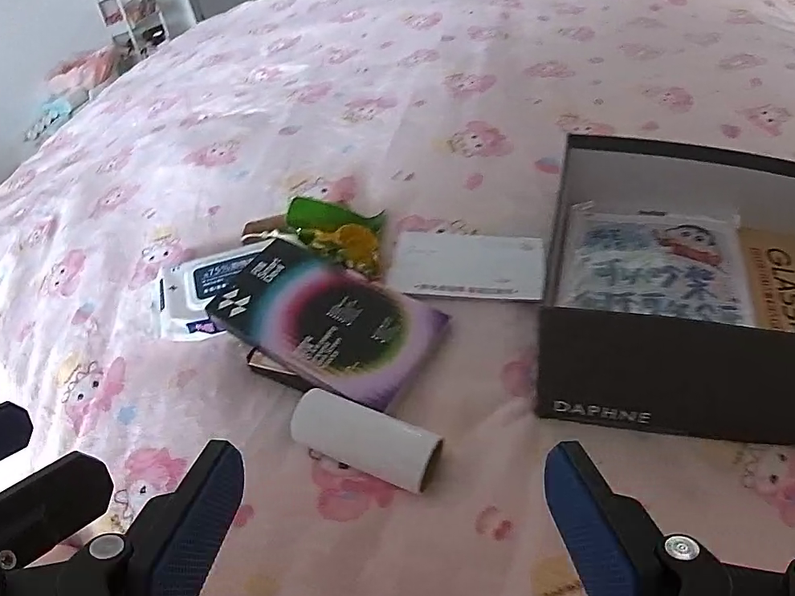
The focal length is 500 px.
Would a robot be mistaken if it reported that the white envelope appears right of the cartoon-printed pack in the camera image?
yes
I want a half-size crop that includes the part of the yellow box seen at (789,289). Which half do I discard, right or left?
left
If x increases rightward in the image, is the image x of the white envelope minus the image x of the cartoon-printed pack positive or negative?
negative
